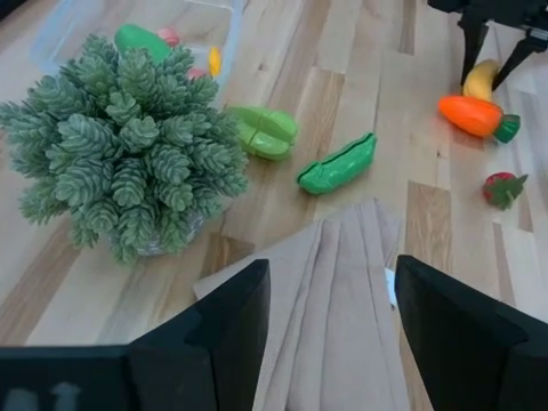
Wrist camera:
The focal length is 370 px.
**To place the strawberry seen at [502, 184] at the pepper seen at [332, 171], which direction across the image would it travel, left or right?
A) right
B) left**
B

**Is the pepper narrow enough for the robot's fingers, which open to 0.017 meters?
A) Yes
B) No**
B

